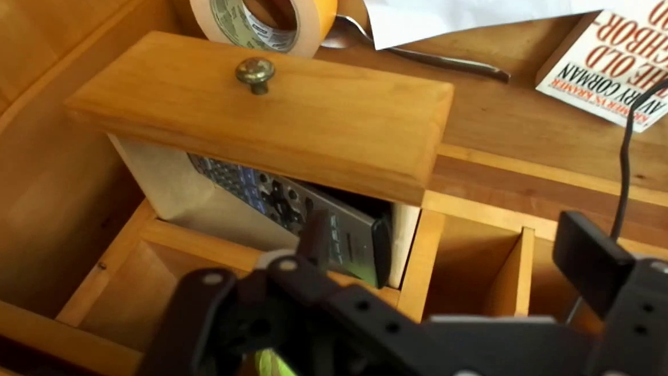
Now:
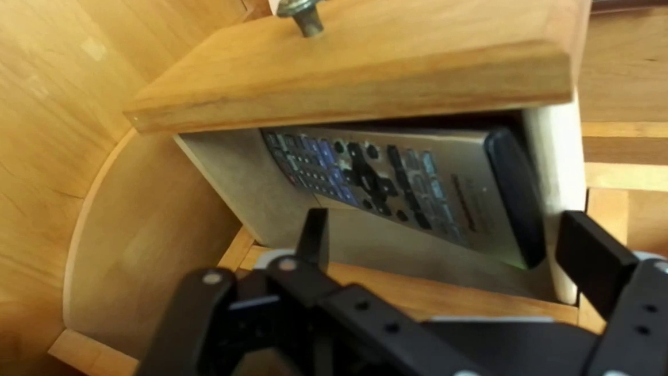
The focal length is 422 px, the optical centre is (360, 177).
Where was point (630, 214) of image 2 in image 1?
[443, 230]
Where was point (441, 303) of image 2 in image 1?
hidden
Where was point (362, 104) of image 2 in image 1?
[297, 172]
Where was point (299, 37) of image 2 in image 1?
[247, 90]
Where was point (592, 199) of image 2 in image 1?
[422, 217]
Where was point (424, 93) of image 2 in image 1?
[341, 178]
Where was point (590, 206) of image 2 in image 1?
[423, 225]
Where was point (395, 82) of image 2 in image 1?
[324, 168]
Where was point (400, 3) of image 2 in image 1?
[329, 90]
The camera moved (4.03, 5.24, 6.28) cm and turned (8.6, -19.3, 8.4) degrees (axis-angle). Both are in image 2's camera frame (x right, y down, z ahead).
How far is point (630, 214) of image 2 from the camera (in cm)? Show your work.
In image 1: (443, 230)
Lens distortion: small
Corrected for the turn = (443, 230) rotated by (-8.6, 19.3, -8.4) degrees = (627, 282)
Disparity in y = 282 - 214 = 68 px
Pixels from centre = 282 - 177 = 105 px
Depth = (focal length · move down - pixels from centre · move ahead) / disparity = (422 · 5.24 - 105 · 6.28) / 68 = (2211.28 - 659.4) / 68 = 1551.88 / 68 = 22.8 cm
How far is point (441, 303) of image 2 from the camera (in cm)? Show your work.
In image 1: hidden, so can't triangulate
Depth ≈ 20.7 cm
